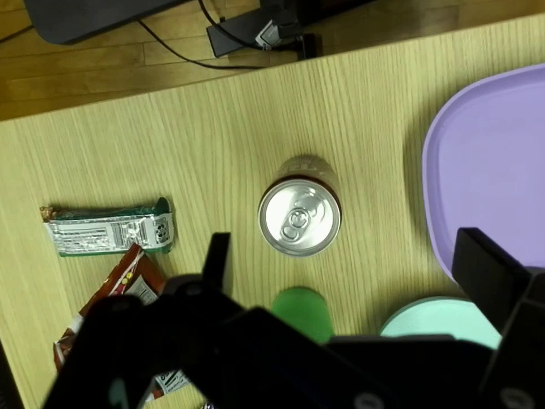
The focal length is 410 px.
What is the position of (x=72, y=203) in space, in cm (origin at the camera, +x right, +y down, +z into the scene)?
(-19.6, -0.1, 40.3)

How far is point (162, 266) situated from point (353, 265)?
0.186 m

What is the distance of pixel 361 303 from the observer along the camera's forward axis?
0.395 m

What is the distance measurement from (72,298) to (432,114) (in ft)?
1.287

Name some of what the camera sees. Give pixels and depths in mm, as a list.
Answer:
- green cup (302,312): 336 mm
- purple plate (533,165): 346 mm
- turquoise plate (443,317): 384 mm
- Dr Pepper can (299,219): 274 mm

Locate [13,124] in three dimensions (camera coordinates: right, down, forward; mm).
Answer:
(-247, -76, 390)

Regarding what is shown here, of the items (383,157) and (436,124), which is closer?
(436,124)

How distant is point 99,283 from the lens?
42.3cm

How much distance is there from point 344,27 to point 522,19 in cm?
72.4

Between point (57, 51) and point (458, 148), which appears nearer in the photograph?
point (458, 148)

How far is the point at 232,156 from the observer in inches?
14.71

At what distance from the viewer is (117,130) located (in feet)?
1.246

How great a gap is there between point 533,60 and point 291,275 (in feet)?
0.880

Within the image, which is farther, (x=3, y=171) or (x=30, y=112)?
(x=30, y=112)

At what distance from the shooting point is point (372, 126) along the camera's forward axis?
0.354 meters

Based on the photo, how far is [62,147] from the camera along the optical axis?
1.280 ft

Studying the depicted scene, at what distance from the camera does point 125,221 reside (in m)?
0.375

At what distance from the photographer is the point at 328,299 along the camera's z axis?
1.307 ft
